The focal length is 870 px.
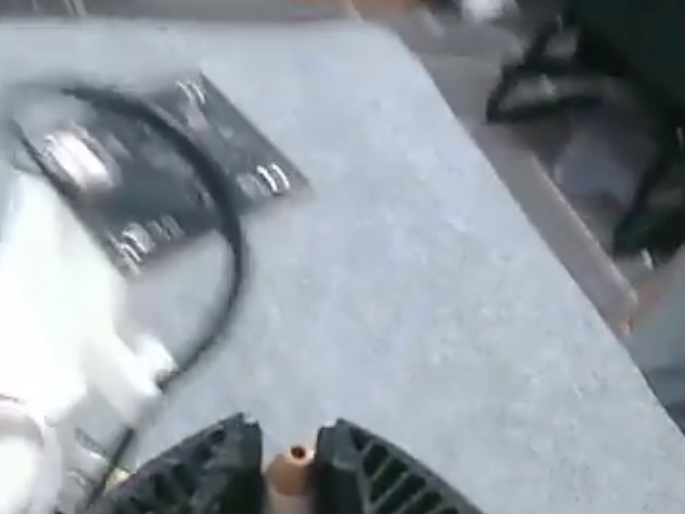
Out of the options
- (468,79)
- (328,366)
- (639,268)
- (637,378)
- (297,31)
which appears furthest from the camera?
(468,79)

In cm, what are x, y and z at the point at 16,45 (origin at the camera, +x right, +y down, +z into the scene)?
(-21.7, -14.1, 59.0)

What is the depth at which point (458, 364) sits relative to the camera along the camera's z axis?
537mm

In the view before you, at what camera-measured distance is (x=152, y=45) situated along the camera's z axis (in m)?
0.64

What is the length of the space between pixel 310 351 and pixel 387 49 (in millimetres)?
316

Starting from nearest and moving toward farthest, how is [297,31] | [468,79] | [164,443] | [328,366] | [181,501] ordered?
[181,501], [164,443], [328,366], [297,31], [468,79]

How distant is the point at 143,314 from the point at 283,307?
0.08 metres

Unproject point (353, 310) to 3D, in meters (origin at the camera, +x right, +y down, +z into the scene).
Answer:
(0.007, 0.033, 0.538)

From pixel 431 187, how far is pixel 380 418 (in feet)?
0.67

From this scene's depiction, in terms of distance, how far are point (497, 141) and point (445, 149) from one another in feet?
3.67

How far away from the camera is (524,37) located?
2.03 meters

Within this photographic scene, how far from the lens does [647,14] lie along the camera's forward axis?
1.52 metres

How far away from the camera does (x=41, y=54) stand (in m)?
0.59

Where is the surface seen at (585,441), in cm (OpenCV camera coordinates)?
(14.9, 11.3, 53.1)

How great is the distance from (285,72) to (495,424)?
0.31 metres

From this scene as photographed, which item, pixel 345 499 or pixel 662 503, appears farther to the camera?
pixel 662 503

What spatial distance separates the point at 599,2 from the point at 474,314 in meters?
1.11

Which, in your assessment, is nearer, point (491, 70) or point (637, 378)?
point (637, 378)

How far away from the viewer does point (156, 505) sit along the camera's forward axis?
0.10 metres

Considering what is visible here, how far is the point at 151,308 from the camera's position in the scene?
19.35 inches

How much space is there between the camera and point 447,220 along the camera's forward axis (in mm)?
618

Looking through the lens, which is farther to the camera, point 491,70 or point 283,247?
point 491,70

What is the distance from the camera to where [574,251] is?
5.255 feet
